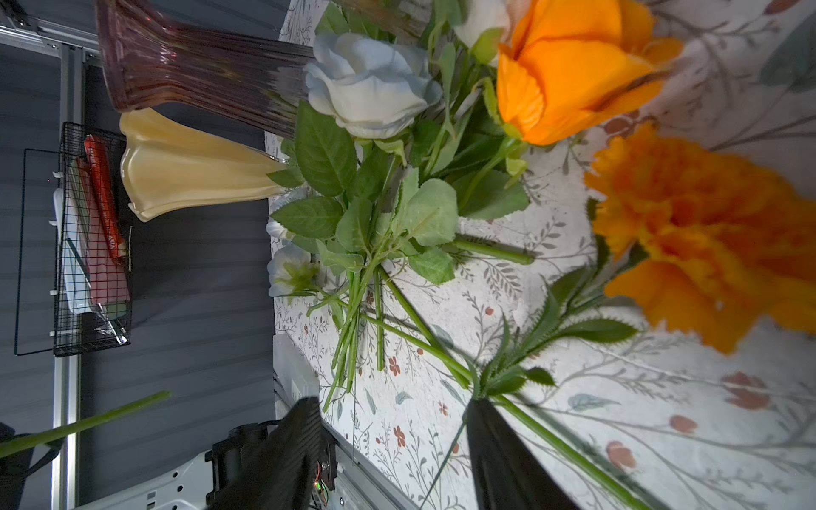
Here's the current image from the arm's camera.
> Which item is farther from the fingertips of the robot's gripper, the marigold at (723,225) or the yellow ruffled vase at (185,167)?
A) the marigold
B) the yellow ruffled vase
B) the yellow ruffled vase
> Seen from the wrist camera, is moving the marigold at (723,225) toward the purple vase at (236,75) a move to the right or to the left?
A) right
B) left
B) left
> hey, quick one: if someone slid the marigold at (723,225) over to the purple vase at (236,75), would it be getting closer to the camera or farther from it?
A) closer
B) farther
B) farther
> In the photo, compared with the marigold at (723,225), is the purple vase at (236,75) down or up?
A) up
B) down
A) up
